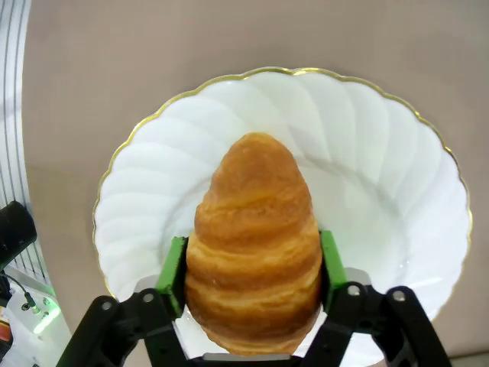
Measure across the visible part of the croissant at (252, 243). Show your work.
Physical span ~ 5.7 cm
Endpoints: (188, 242), (320, 246)
Span in pixels = sqrt((320 - 188)**2 + (246 - 242)**2) = 132 px
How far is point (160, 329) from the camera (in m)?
0.080
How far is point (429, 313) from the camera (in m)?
0.138
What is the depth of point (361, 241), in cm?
12.9
